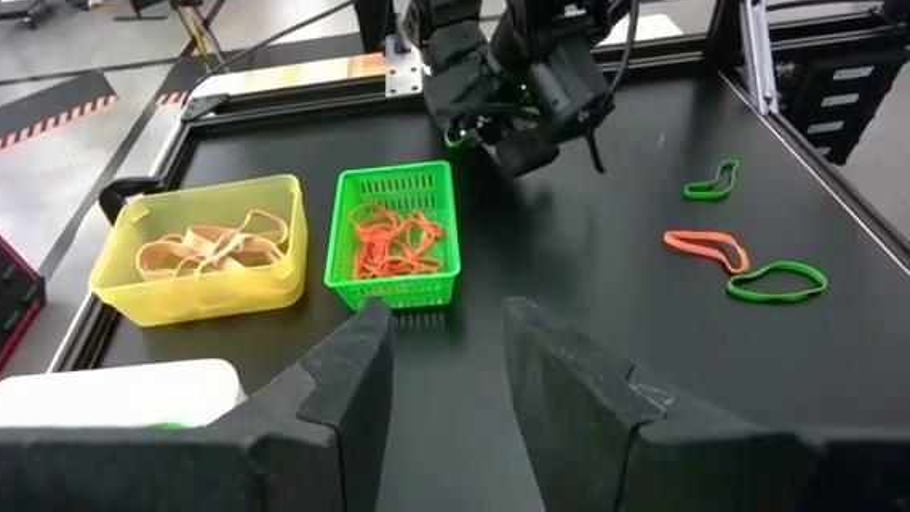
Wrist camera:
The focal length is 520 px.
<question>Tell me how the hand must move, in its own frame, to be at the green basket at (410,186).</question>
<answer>left by 0.4cm; down by 8.7cm; forward by 42.5cm</answer>
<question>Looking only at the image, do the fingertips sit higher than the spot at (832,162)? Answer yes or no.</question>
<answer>no</answer>
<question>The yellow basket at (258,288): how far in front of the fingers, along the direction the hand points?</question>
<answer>approx. 32.3cm</answer>
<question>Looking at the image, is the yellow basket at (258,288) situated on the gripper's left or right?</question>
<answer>left</answer>
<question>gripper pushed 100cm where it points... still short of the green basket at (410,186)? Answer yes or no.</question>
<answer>no</answer>
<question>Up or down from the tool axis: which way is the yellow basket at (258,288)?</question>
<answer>down</answer>
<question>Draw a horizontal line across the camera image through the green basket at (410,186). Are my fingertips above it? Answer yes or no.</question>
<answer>no</answer>
